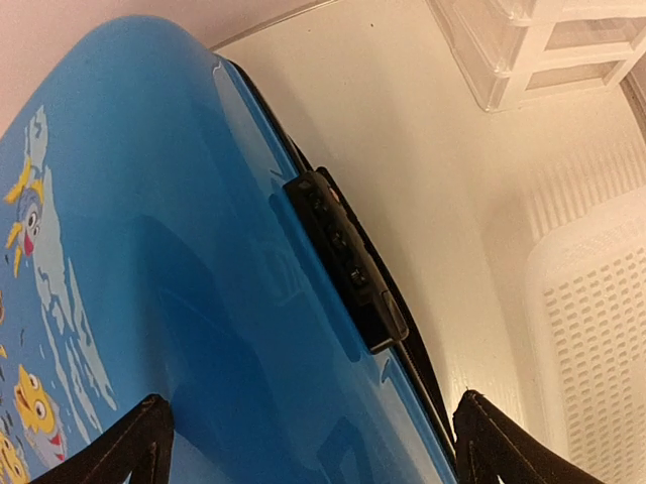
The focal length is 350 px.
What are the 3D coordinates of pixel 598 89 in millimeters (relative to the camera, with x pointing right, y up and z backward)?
(292, 159, -251)

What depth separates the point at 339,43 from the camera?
337 mm

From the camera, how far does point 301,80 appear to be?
0.346 metres

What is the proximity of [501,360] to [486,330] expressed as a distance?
0.106 feet

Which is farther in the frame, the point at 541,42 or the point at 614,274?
the point at 614,274

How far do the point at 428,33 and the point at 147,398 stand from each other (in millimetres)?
389

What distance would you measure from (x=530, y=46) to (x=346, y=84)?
19.1 cm

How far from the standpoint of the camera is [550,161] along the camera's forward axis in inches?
10.50

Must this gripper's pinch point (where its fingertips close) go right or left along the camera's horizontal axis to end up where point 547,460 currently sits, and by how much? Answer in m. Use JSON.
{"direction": "right", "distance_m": 0.051}

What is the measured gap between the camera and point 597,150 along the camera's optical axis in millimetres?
252

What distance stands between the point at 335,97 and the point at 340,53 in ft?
0.183

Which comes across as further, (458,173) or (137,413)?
(458,173)

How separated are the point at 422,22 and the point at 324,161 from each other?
195mm

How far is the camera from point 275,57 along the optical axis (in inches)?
14.11

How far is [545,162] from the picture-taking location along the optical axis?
26.8cm

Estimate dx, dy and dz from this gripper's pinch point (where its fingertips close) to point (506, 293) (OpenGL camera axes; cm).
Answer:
(16.7, 0.7, -17.7)

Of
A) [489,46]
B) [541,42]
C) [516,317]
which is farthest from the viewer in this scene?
[516,317]

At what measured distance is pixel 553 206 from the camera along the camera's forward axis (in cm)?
26.3

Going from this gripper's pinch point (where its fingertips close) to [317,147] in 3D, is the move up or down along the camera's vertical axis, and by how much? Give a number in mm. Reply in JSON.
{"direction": "up", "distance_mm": 145}

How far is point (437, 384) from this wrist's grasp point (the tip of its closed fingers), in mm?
229

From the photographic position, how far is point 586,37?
0.173 metres

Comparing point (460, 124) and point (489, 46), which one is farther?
point (460, 124)

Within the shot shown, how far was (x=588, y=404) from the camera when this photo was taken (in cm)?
23.2

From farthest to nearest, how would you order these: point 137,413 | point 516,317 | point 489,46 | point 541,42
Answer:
point 516,317, point 489,46, point 541,42, point 137,413

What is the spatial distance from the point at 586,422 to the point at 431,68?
0.385 m

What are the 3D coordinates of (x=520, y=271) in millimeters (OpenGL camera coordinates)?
(180, -26, -268)

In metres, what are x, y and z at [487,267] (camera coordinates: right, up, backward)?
(0.150, -0.022, -0.278)
